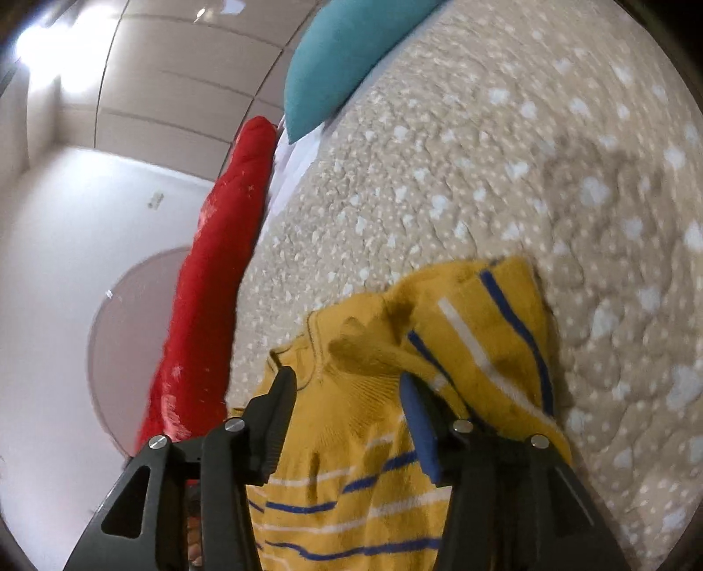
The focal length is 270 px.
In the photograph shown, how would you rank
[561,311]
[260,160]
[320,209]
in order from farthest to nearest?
1. [260,160]
2. [320,209]
3. [561,311]

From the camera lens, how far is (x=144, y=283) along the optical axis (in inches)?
49.41

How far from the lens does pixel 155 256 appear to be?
1350 millimetres

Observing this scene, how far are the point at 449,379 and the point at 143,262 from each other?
69.77 inches

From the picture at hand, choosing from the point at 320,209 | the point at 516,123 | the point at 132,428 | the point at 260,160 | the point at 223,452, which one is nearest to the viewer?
the point at 223,452

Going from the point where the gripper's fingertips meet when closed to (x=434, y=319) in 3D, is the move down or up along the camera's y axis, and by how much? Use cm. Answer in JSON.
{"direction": "up", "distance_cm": 2.9}

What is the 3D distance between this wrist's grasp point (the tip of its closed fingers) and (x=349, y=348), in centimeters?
1.5

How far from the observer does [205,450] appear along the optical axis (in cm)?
6.2

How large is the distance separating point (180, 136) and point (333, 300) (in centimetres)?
210.1

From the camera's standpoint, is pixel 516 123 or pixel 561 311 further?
pixel 516 123

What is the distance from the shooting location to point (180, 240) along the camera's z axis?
1.52 m

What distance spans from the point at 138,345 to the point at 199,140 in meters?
1.49

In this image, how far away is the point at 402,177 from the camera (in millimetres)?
189

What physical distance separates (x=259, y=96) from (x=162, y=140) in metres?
0.83

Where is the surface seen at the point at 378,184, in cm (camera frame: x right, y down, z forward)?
(2.7, -10.0, 21.4)

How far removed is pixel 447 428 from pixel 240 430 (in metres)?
0.07

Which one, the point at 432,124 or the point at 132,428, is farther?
the point at 132,428

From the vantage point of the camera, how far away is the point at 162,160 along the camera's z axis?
1569mm

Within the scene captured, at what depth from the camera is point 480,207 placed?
12.8cm

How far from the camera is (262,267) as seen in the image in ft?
1.42

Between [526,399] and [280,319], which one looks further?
[280,319]

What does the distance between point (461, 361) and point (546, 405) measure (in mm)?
41

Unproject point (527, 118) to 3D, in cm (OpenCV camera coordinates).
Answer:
(10.2, -10.4, 10.1)

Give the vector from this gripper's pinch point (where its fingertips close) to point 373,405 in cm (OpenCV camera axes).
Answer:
(1.4, 2.2, 1.5)

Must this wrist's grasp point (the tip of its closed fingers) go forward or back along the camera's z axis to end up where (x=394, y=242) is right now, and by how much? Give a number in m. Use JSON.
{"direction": "forward", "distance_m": 0.055}

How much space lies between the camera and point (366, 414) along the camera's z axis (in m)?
0.15

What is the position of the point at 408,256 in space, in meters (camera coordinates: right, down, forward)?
(0.039, -0.029, 0.170)
